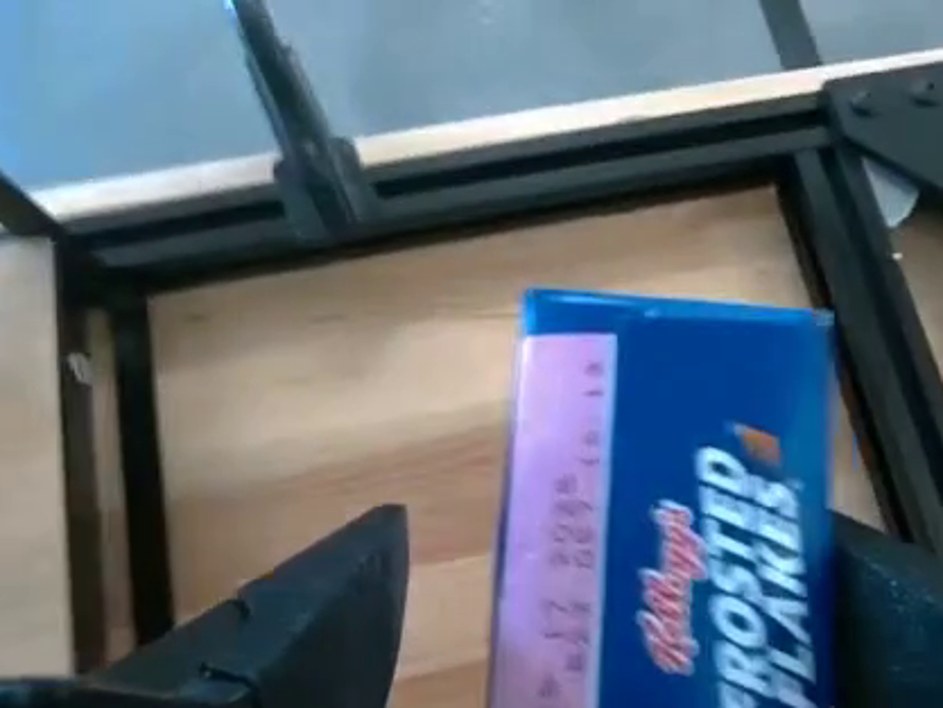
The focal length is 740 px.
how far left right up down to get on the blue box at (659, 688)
Jog 0.3 centimetres to the right and 0.4 centimetres down.
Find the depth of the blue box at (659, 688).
It's roughly 8.4 centimetres from the lens.
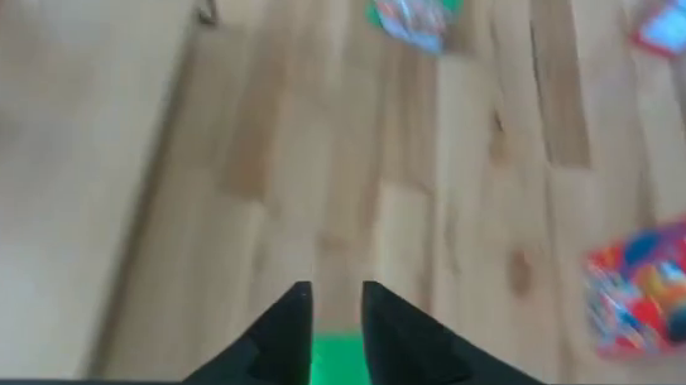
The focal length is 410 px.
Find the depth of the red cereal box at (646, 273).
It's roughly 25.0 centimetres from the lens.
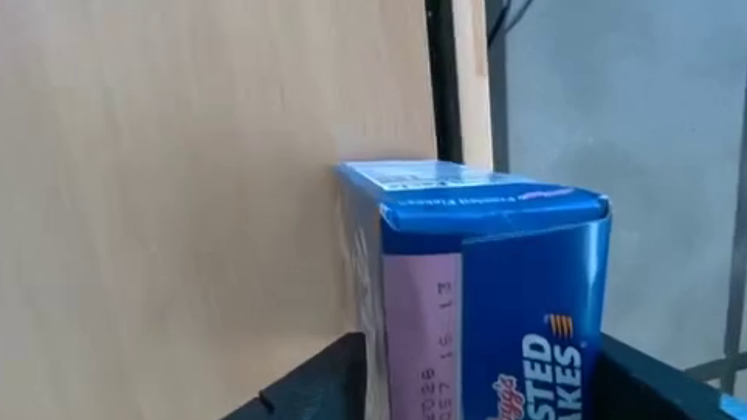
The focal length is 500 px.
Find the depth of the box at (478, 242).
It's roughly 8.2 centimetres from the lens.
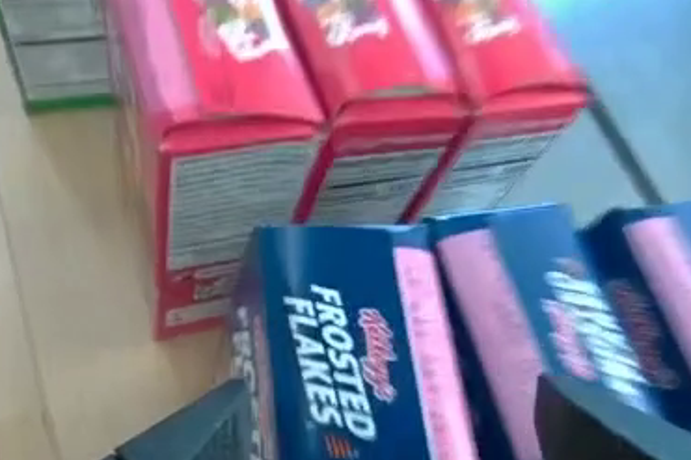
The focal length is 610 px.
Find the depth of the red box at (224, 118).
It's roughly 13.8 centimetres from the lens.
